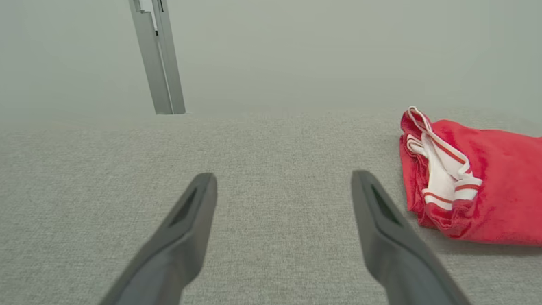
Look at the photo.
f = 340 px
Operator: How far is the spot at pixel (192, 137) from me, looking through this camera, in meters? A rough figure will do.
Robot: 0.40
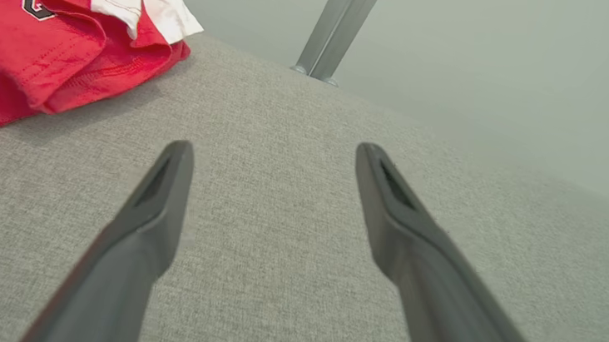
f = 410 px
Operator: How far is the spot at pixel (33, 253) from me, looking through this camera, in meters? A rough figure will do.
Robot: 0.17
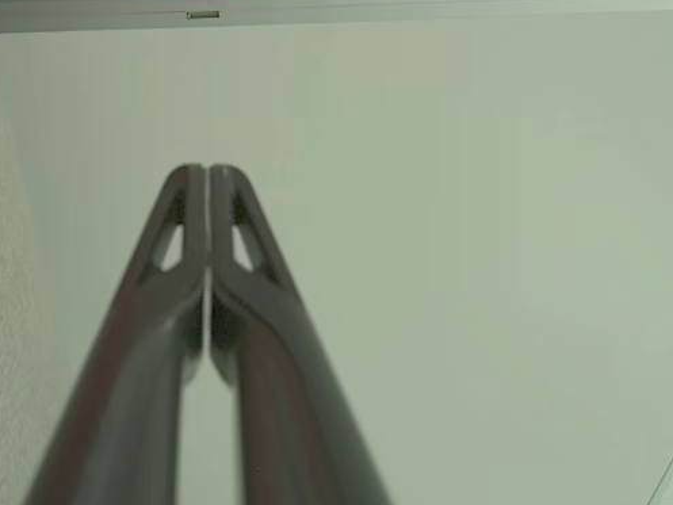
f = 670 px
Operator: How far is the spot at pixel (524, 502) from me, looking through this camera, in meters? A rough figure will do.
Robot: 1.28
